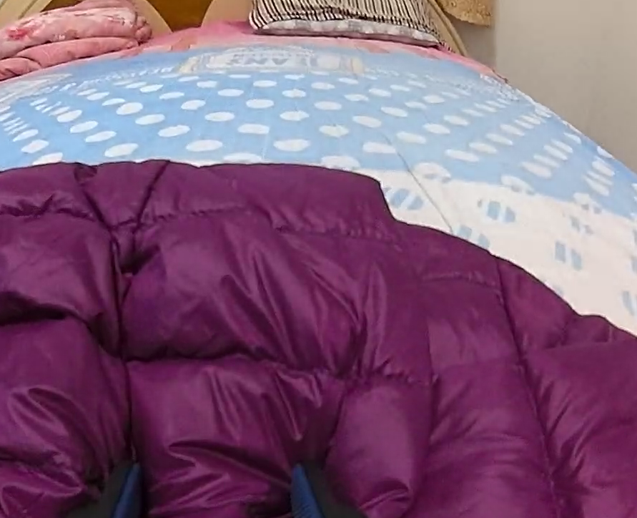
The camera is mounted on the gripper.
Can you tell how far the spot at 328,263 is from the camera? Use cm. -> 14.1 cm
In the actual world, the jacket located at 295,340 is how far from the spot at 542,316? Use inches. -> 4.4 in
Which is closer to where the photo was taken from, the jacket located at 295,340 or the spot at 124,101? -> the jacket located at 295,340
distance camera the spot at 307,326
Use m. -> 0.125 m
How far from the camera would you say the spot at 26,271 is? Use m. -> 0.119 m
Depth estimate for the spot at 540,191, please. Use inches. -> 13.0 in
